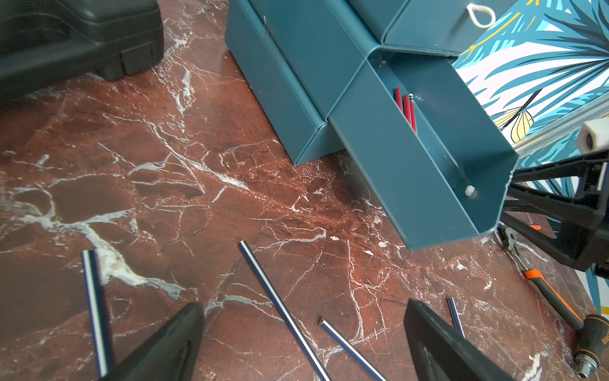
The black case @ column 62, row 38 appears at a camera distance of 18cm.
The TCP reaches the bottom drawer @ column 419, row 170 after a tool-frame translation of 8cm right, 3cm up and 8cm forward.
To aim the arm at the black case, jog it 20cm left and 11cm up.
